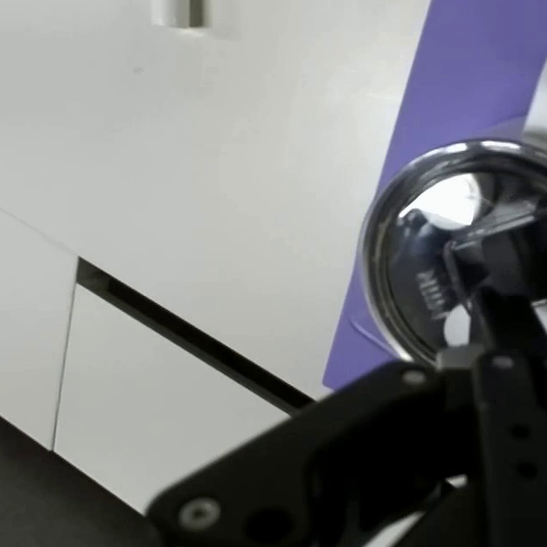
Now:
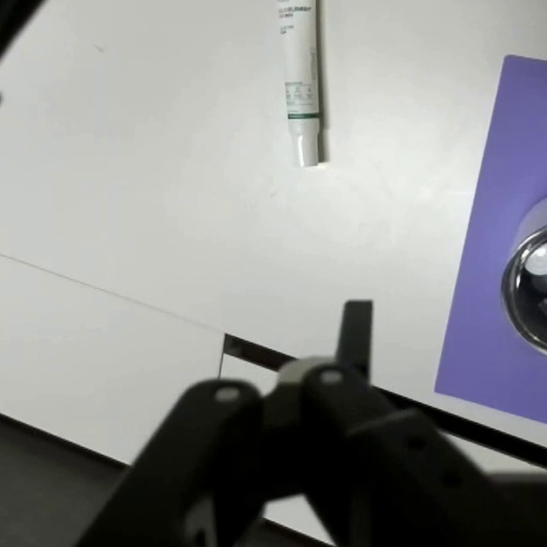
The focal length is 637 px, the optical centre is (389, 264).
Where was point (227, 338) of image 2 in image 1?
[83, 264]
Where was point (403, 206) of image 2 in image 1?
[303, 109]
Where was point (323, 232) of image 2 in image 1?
[197, 134]
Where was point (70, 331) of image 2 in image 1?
out of view
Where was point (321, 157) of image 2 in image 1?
[197, 19]
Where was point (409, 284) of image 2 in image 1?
[304, 228]
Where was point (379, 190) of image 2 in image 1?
[273, 81]
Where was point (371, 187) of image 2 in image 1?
[262, 75]
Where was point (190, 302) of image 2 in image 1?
[40, 209]
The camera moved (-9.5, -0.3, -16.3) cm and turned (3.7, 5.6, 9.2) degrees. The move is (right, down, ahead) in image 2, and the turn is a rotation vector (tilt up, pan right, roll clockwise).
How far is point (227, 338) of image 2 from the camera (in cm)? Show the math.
Match in image 1: (83, 264)
Lens distortion: small
Without the rotation = (83, 264) rotated by (-3.7, -5.6, -9.2) degrees = (9, 363)
Parallax in x = 9 - 227 = -218 px
Pixels from centre = 9 - 389 = -380 px
Depth = (focal length * move right - pixels from centre * move ahead) / parallax = (637 * (-9.5) - (-380) * (-16.3)) / (-218) = (-6051.5 - 6194) / (-218) = -12245.5 / (-218) = 56.2 cm
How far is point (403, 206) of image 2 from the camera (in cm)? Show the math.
Match in image 1: (303, 109)
Lens distortion: small
Without the rotation = (303, 109) rotated by (-3.7, -5.6, -9.2) degrees = (220, 170)
Parallax in x = 220 - 403 = -183 px
Pixels from centre = 220 - 389 = -169 px
Depth = (focal length * move right - pixels from centre * move ahead) / parallax = (637 * (-9.5) - (-169) * (-16.3)) / (-183) = (-6051.5 - 2754.7) / (-183) = -8806.2 / (-183) = 48.1 cm
